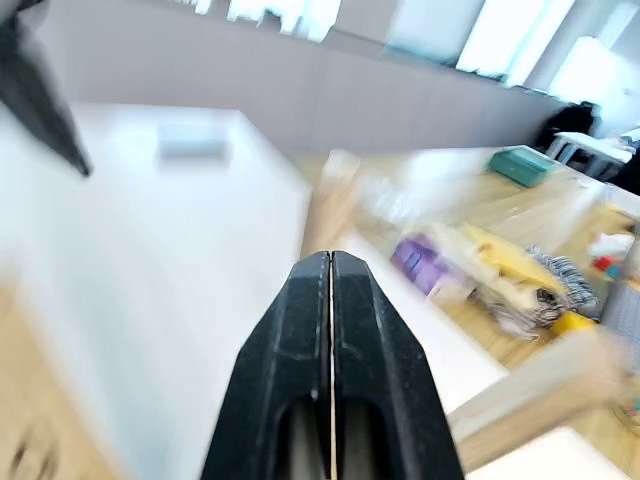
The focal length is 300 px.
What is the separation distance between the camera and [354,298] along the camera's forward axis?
68 millimetres

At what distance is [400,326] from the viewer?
64 millimetres

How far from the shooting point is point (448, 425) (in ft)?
0.180
